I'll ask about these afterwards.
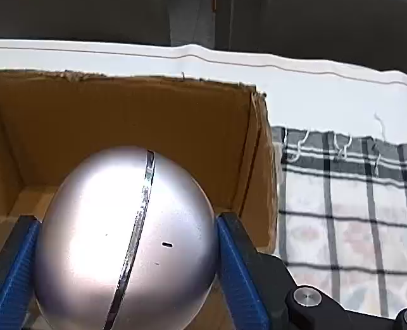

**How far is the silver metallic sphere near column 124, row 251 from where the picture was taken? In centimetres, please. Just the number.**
9.5

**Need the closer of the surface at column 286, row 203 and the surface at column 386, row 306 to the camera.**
surface at column 386, row 306

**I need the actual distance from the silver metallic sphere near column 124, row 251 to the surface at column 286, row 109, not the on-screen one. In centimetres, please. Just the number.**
45.0

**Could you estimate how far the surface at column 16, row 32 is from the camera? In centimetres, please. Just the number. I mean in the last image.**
62.9

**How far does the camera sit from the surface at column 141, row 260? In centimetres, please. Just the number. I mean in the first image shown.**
9.6

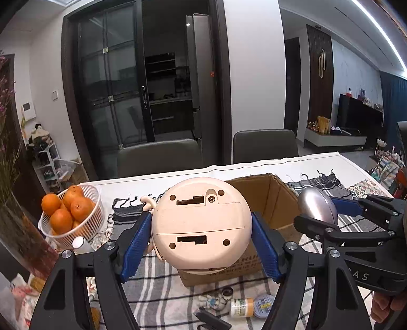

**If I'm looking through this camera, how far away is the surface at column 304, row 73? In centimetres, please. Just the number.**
208.5

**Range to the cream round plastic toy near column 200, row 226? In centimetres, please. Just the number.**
9.4

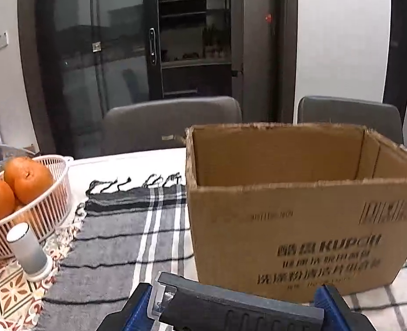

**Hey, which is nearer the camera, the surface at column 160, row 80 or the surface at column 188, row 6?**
surface at column 160, row 80

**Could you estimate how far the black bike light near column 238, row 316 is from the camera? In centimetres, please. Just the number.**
8.7

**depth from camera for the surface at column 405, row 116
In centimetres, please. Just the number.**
239.2

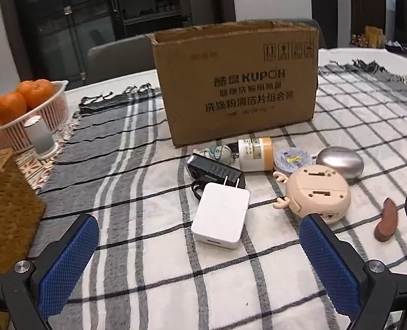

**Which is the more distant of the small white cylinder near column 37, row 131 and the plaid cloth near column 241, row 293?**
small white cylinder

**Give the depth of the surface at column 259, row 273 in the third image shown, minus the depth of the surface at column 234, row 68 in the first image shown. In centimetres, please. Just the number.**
-36.2

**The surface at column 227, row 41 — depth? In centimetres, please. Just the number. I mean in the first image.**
175.1

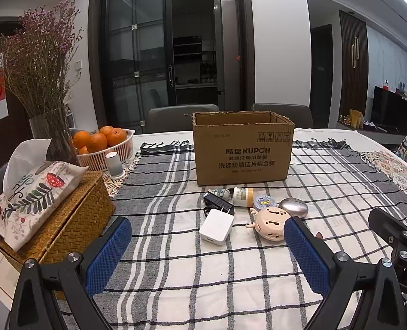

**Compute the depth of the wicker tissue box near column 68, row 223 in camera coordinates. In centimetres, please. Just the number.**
22.0

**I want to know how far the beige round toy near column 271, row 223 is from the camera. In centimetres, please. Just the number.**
28.0

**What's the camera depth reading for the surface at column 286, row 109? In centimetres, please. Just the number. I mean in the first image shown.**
51.5

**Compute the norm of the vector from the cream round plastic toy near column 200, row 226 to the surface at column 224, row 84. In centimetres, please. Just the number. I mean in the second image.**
138.9

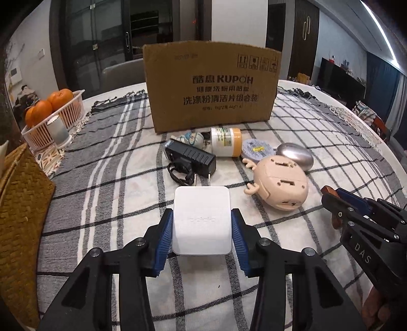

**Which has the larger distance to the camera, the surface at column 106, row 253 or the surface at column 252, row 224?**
surface at column 252, row 224

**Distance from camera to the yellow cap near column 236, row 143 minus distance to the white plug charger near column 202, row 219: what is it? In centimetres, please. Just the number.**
8.5

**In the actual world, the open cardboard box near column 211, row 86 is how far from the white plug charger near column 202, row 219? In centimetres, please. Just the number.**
19.7

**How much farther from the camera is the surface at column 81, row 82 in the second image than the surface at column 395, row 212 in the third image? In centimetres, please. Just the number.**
89.9

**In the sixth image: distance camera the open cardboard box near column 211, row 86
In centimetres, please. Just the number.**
21.4

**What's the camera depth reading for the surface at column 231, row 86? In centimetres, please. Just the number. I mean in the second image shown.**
128.3

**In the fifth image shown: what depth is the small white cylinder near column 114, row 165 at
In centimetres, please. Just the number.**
48.4

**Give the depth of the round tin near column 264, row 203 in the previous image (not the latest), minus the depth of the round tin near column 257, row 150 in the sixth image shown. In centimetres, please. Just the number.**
15.0

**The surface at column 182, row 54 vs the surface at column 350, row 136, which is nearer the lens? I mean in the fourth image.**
surface at column 182, row 54

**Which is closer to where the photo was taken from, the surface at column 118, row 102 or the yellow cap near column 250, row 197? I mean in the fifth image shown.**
yellow cap near column 250, row 197

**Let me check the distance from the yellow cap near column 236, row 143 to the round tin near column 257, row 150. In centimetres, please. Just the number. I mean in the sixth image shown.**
3.3

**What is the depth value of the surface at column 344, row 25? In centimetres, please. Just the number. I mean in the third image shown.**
120.9

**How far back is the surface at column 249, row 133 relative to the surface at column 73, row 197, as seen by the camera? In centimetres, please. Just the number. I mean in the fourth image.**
7.1

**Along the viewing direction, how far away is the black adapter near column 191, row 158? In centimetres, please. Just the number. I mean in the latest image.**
18.0

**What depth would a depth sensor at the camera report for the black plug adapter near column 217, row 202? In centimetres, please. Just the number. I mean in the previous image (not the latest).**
35.2

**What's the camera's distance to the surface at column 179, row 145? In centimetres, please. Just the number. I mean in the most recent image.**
19.4

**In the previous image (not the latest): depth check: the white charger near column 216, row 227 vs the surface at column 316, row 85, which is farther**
surface at column 316, row 85

